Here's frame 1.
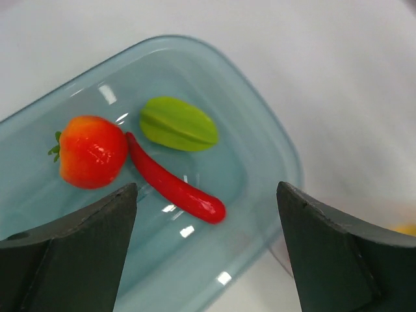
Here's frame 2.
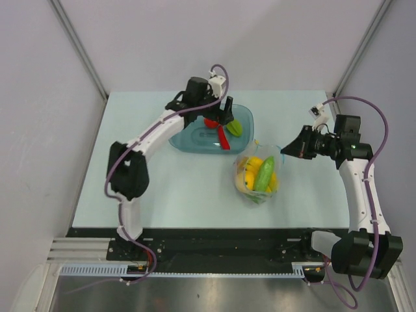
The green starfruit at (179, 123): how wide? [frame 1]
about 5.9 centimetres
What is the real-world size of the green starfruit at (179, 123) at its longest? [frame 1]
about 9.8 centimetres
